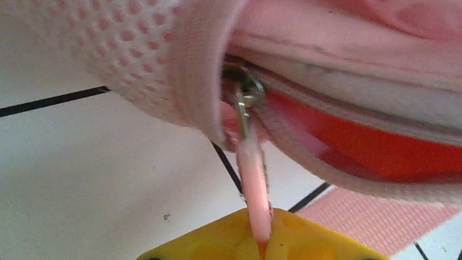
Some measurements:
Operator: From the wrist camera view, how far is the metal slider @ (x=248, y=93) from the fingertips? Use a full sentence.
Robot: Right now, the metal slider @ (x=248, y=93) is 4.6 centimeters from the gripper tips.
